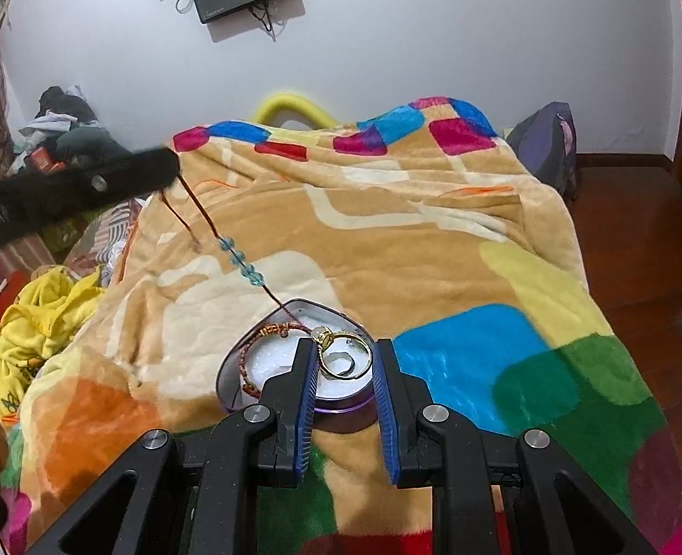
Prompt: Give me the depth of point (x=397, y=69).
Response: 113.7 centimetres

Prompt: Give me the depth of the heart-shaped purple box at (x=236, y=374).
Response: 19.8 centimetres

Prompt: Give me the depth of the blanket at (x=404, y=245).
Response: 30.0 centimetres

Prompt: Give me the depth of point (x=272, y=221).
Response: 34.5 centimetres

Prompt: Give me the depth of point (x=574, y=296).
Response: 22.5 centimetres

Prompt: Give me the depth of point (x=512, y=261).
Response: 25.8 centimetres

